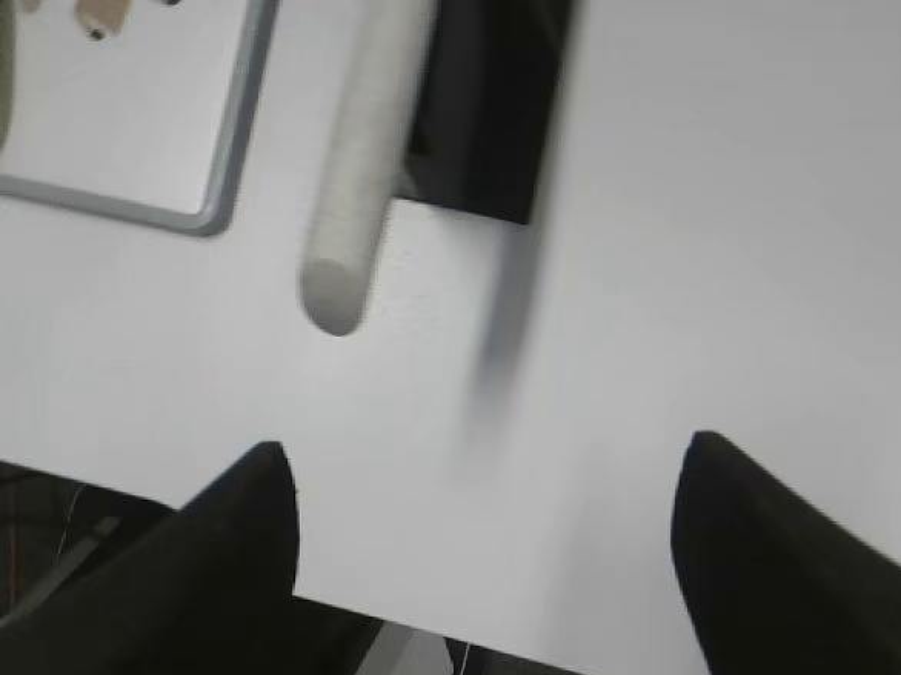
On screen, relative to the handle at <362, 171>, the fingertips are lower.
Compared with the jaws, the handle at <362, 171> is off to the left.
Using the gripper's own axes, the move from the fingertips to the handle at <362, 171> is 0.8 inches to the left, 1.9 inches up and 1.0 inches forward.
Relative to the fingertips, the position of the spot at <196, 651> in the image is lower.
